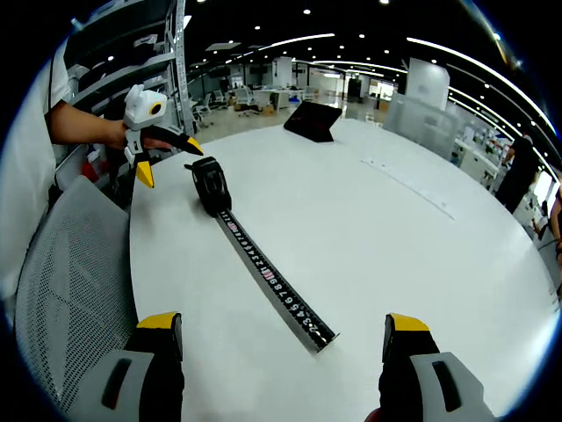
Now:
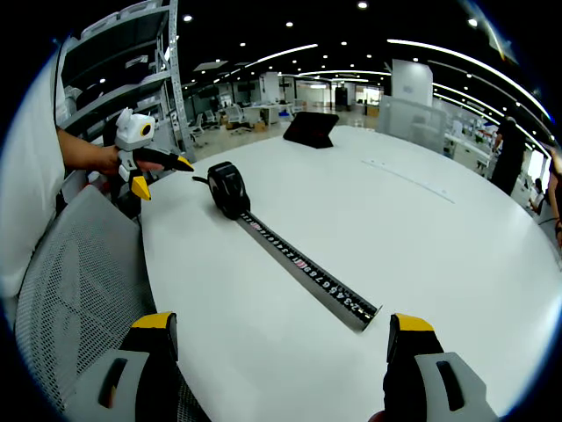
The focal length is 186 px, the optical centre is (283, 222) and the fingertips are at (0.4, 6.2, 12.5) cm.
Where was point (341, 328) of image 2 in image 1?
[297, 346]
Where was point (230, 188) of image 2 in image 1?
[210, 186]
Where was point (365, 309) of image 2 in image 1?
[322, 332]
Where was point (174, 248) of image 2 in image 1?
[156, 242]
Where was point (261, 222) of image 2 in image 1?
[238, 223]
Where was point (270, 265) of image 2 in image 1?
[239, 271]
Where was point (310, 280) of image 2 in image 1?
[273, 294]
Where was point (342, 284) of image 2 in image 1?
[305, 302]
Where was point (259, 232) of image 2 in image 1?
[234, 234]
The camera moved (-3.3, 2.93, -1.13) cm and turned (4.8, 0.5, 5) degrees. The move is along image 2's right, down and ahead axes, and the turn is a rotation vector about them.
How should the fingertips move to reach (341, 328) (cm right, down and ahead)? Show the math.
Match in image 1: (297, 346)
Lens distortion: too large to triangulate
Estimated depth ≈ 15.3 cm
Right of the camera ≈ 5.5 cm
Down from the camera ≈ 10.2 cm
From the fingertips = (right, down, depth) - fingertips = (5.5, 10.2, 15.3) - (0.4, 6.2, 12.5) = (5.1, 4.0, 2.8) cm
Between the fingers? no
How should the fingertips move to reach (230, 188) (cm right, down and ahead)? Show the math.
Match in image 1: (210, 186)
Lens distortion: too large to triangulate
Estimated depth ≈ 27.9 cm
Right of the camera ≈ -8.3 cm
Down from the camera ≈ -5.3 cm
From the fingertips = (right, down, depth) - fingertips = (-8.3, -5.3, 27.9) - (0.4, 6.2, 12.5) = (-8.7, -11.5, 15.4) cm
Between the fingers? no
